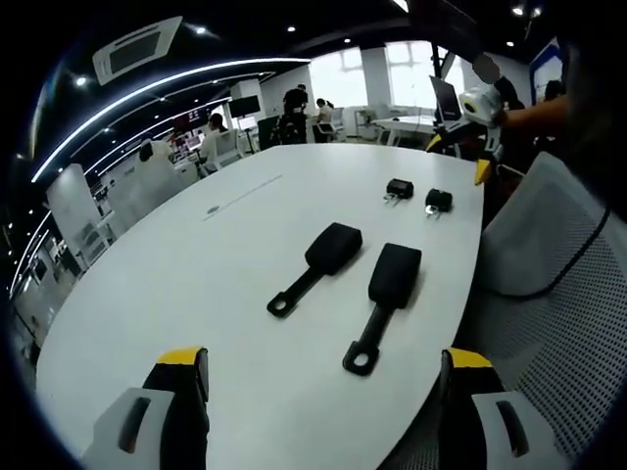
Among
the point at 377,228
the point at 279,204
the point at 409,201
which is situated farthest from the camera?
the point at 279,204

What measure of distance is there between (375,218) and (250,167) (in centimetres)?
65.9

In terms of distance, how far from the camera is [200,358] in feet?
0.269

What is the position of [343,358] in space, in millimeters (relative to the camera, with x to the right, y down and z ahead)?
(21, 106, 179)

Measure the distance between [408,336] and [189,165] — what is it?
3.009 meters

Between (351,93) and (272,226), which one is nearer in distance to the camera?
(272,226)

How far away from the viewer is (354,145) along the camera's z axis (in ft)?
2.631

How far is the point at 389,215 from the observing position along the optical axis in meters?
0.347

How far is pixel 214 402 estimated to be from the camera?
150mm

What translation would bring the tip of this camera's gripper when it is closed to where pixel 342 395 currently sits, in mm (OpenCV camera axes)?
(15, 72, 36)

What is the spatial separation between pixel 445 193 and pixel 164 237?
0.692 m

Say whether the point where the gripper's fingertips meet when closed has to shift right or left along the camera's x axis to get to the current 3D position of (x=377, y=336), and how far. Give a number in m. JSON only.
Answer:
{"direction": "right", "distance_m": 0.051}

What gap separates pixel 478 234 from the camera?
0.895 ft

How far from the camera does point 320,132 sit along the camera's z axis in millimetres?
3397

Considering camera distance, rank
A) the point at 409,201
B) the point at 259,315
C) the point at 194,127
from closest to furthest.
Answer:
the point at 259,315 → the point at 409,201 → the point at 194,127

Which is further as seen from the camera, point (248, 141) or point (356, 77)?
point (356, 77)

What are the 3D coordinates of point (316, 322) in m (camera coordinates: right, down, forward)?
(-0.006, 0.080, 0.216)

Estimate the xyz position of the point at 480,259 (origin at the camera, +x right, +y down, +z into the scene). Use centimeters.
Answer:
(24.8, 1.7, 25.6)

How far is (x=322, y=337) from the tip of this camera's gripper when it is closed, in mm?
92

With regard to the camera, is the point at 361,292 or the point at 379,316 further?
the point at 361,292

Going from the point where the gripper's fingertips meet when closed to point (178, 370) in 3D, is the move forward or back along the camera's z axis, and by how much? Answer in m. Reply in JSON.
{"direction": "back", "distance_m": 0.051}

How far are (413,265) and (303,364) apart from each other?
156 mm

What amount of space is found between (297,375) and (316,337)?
4.6 cm

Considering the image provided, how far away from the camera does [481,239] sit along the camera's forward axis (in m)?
0.279

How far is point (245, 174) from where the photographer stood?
28.27 inches

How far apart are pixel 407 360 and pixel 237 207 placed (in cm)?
48.4

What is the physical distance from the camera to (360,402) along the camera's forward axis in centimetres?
14.3
